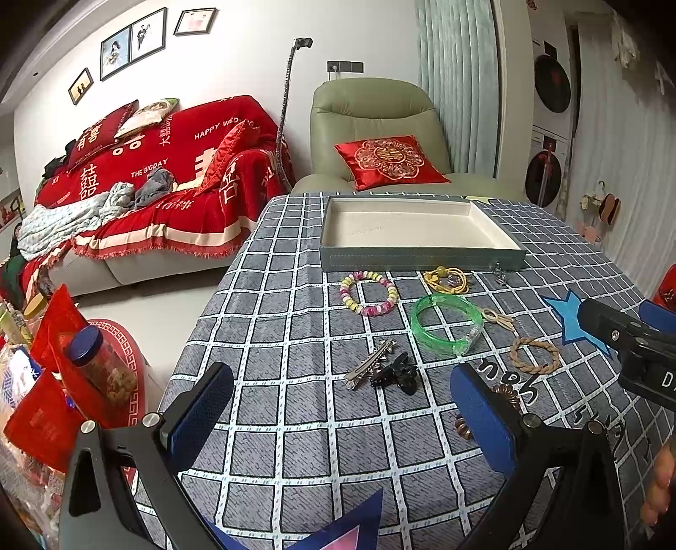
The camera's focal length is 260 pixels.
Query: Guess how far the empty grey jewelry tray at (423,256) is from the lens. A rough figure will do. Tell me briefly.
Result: Depth: 0.31 m.
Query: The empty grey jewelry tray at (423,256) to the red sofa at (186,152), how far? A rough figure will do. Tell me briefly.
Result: ~1.62 m
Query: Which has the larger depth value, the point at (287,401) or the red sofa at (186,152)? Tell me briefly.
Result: The red sofa at (186,152), I'd say.
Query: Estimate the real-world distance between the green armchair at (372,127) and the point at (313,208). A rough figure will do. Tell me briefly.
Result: I'd say 0.99 m.
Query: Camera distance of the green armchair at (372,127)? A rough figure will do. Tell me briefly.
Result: It's about 1.18 m away.
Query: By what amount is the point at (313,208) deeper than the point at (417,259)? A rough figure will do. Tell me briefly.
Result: Something like 0.20 m.
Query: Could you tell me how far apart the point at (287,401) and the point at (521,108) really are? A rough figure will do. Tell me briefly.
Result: Around 1.67 m.
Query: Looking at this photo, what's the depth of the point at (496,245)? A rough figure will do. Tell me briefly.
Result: The depth is 0.37 m.
